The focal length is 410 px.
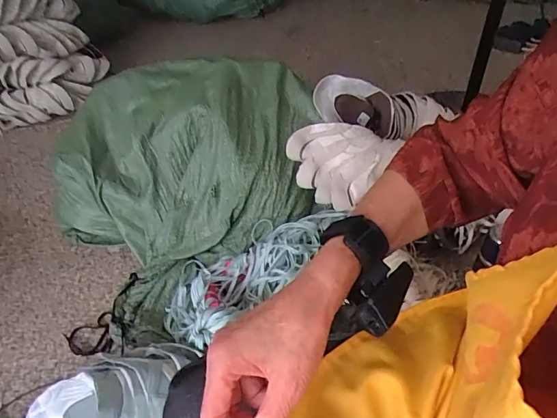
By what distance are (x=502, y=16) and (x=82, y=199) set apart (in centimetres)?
115.0

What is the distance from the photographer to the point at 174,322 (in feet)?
2.79

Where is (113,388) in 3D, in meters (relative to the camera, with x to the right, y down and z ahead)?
(-0.260, 0.283, 0.645)

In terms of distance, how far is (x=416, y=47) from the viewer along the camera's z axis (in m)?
1.48

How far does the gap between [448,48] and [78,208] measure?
1375 mm

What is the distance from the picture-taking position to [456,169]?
1.219ft

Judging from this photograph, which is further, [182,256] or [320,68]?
[320,68]

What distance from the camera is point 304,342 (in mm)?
282

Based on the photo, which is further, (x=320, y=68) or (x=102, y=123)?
(x=320, y=68)

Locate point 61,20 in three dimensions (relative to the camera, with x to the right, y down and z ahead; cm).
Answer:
(-75.3, -65.3, 142.1)

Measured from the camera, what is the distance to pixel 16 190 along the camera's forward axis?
4.271 ft

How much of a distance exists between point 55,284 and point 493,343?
100.7cm

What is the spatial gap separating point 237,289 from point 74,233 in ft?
1.60

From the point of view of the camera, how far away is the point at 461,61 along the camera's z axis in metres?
1.56

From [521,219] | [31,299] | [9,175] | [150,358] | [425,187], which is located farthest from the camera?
[9,175]

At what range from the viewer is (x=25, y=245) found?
1099 millimetres

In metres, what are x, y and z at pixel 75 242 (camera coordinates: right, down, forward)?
(-0.524, 0.087, 1.056)

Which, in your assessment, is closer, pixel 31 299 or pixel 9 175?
pixel 31 299

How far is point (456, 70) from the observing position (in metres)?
1.57

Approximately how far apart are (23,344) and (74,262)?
218 millimetres

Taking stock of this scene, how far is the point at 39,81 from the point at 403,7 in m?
1.26

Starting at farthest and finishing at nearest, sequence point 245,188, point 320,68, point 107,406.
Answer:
point 320,68
point 245,188
point 107,406

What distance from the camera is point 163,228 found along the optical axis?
3.206 ft
